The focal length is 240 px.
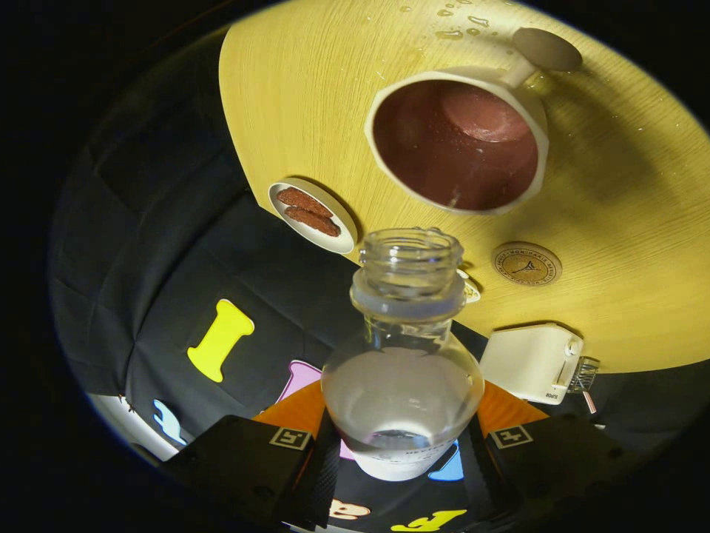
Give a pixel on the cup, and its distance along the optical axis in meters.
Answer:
(458, 141), 0.140 meters

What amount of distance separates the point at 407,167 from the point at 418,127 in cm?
3.7

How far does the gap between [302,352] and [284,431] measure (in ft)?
2.080

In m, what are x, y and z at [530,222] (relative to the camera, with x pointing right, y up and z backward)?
(0.177, 0.056, -0.198)

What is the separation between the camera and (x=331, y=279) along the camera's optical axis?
2.403 feet

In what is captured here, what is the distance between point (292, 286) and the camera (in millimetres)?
732

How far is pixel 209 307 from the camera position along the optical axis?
0.723 meters

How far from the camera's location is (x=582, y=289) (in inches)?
8.62

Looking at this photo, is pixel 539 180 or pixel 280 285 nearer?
pixel 539 180

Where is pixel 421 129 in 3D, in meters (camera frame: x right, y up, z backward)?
(0.037, 0.101, -0.126)

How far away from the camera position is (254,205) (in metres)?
0.872

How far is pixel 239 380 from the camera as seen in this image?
0.627 m

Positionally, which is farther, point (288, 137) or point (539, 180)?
point (288, 137)

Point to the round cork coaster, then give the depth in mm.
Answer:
[526,263], 248 mm

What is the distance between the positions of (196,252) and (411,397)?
39.32 inches

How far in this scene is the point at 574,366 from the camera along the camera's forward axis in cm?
24.3

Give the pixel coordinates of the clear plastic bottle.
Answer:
(402, 348)

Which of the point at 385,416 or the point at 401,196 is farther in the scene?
the point at 401,196

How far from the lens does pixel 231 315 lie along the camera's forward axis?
27.87 inches

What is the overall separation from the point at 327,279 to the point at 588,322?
0.679 m
